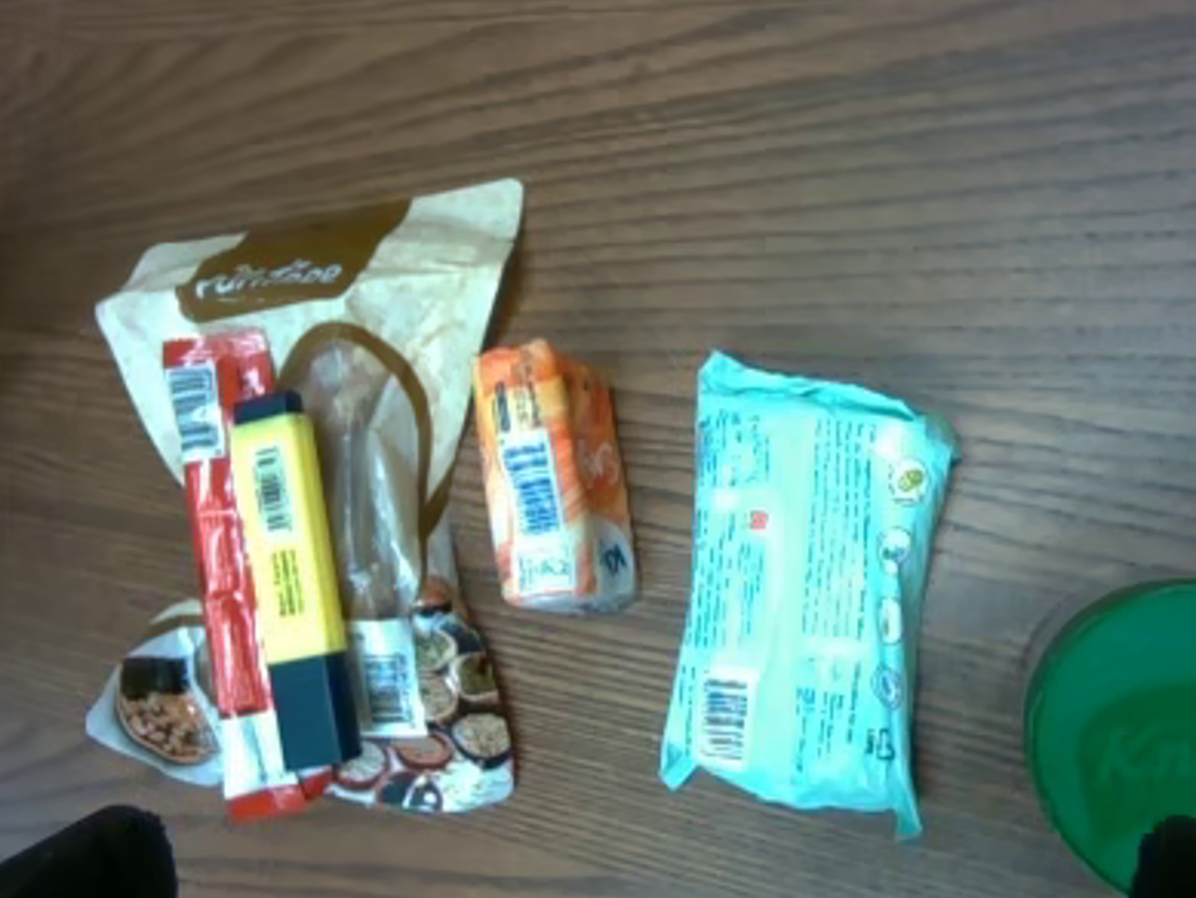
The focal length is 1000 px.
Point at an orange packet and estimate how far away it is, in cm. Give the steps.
Pixel: (554, 472)
Endpoints: (536, 343), (572, 611)
Apparent size = √((572 − 536)² + (611 − 343)²) = 270 px
Actual size ≈ 7.7 cm
Distance = focal length × actual size ÷ apparent size = 1000 × 7.7 ÷ 270 = 28.5 cm
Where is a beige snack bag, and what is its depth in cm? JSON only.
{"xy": [364, 290], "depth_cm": 31.7}
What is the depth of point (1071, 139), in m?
0.287
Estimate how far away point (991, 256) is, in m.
0.293
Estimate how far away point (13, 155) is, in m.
0.437
